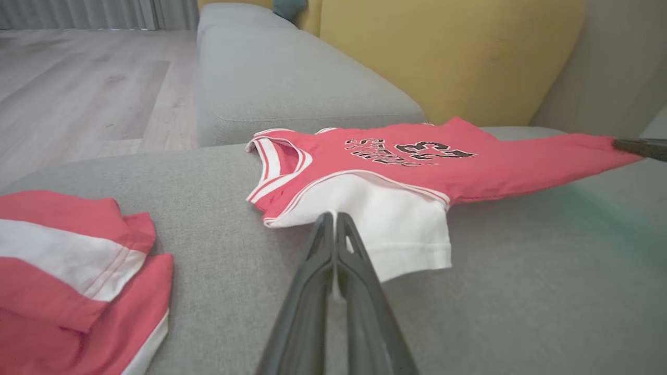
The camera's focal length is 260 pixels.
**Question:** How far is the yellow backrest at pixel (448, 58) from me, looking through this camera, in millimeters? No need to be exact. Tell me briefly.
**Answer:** About 634 millimetres.

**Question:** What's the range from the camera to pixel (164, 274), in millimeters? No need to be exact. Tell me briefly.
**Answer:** The camera is 180 millimetres from pixel (164, 274).

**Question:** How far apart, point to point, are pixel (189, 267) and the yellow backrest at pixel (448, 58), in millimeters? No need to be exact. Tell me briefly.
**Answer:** Just about 722 millimetres.

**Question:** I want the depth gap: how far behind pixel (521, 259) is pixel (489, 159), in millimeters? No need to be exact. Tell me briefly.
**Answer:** Looks like 42 millimetres.

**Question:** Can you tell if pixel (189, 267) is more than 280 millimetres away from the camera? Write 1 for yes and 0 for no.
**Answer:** 0

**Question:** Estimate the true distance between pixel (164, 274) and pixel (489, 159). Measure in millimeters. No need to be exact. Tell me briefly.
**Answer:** My estimate is 326 millimetres.

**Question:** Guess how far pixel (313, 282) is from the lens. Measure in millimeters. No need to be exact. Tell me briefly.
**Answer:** Approximately 73 millimetres.

